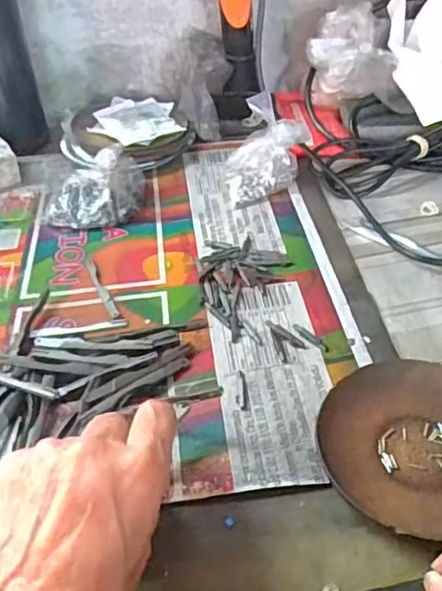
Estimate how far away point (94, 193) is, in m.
0.503
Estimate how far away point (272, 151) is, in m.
0.521
